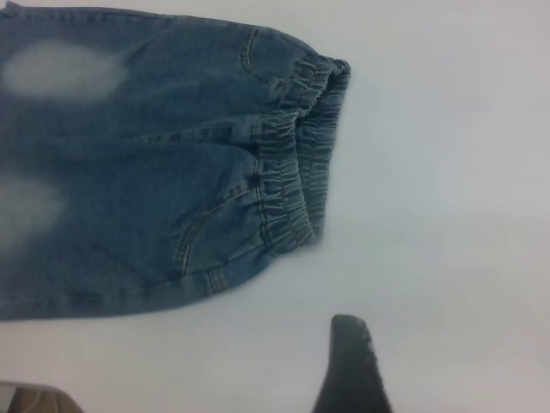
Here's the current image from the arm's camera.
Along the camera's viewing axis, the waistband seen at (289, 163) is 49.6 centimeters out.
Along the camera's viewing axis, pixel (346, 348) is 10.6 centimeters out.
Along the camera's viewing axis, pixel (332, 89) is 55.0 centimeters out.
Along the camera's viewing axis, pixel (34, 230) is 50.4 centimeters out.
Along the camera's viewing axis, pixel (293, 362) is 41.8 centimeters out.
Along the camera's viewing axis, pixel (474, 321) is 41.8 centimeters out.
